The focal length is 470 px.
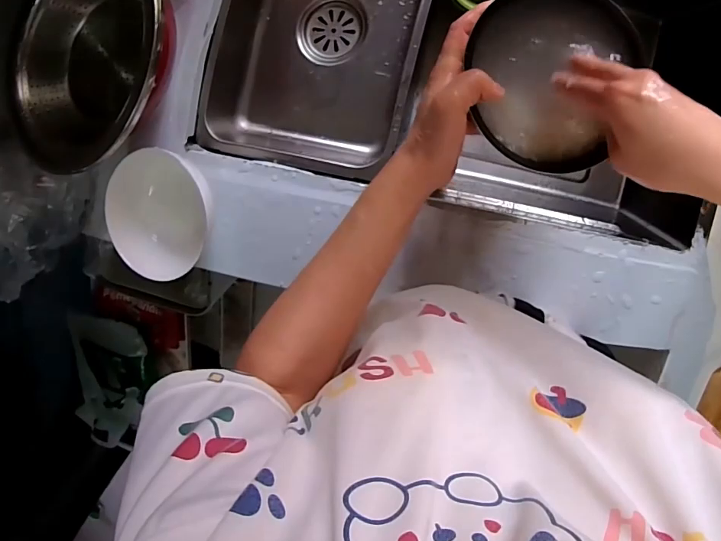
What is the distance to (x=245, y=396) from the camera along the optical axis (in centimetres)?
30.8

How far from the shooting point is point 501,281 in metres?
0.521

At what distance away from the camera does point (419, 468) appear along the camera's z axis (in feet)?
0.750

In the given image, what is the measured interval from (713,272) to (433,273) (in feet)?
1.198

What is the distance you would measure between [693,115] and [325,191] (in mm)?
381

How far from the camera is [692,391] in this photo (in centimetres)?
54.3

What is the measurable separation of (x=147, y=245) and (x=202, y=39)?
0.237 m

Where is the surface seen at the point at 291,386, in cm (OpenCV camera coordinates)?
(-5.9, 9.3, 37.4)

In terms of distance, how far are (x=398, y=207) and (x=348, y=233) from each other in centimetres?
4.3

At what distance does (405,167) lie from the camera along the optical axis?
0.344m

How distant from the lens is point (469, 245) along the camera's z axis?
1.686 feet

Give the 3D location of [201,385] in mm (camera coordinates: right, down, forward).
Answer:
(-115, 80, 312)

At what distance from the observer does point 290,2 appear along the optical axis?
0.560 metres

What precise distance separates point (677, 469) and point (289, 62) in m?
0.612

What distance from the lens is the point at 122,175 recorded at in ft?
1.604

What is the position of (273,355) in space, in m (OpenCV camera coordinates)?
(-0.070, 0.065, 0.361)

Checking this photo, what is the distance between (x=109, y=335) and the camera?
34.74 inches
